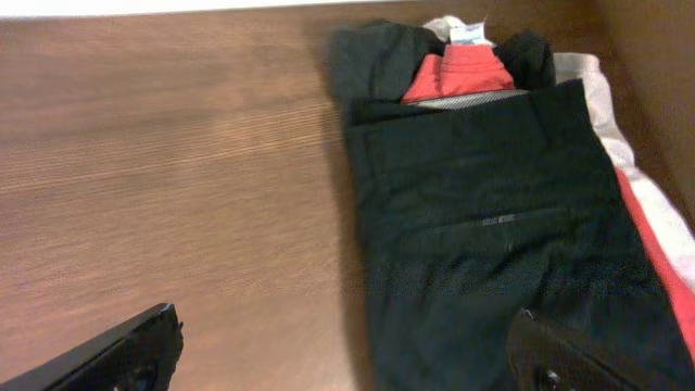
Operator: What is the depth gap between the gripper fingertips and the black fabric near [497, 234], along the approach direction only (cm)? Leave out the unit.
Robot: 17.3
Operator: What's the sideways correction so the jaws line up with the black fabric near [497, 234] (cm)? Leave out the unit. Count right as positive.
Robot: +12.2
